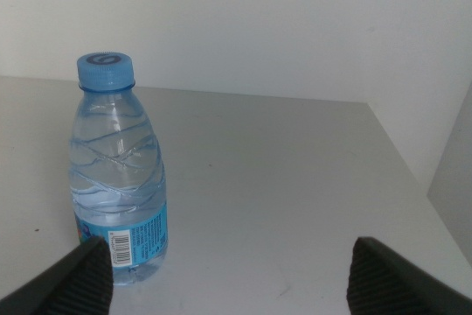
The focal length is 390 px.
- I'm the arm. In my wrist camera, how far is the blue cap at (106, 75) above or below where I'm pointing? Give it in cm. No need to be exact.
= up 4
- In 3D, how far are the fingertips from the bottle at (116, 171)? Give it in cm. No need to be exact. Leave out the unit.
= 14
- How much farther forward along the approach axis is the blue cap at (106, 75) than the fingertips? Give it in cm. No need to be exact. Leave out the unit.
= 11
